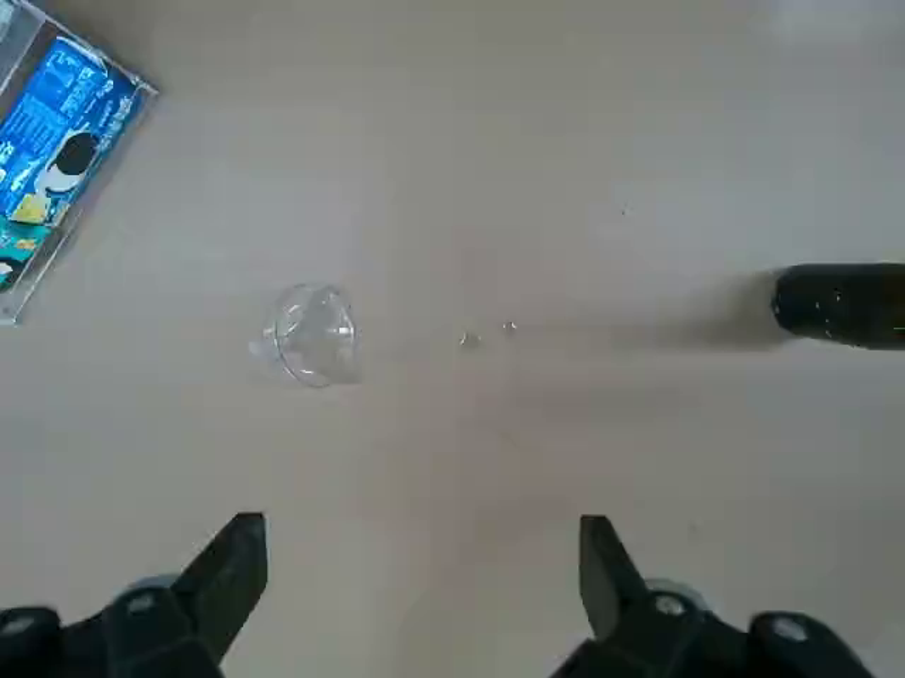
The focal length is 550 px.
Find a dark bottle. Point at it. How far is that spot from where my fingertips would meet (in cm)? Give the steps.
Where the fingertips would meet: at (425, 524), depth ≈ 15.6 cm
Dark bottle: at (837, 302), depth ≈ 53.8 cm
Ahead = object depth - fingertip depth = 53.8 - 15.6 = 38.2 cm
Right of the fingertips ≈ 38.7 cm
Down from the fingertips ≈ -9.4 cm
Distance = √(ahead² + right² + down²) = √(38.2² + 38.7² + (-9.4)²) = 55.2 cm
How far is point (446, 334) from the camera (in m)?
0.636
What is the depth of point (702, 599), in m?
0.692
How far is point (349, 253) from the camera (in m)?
0.620
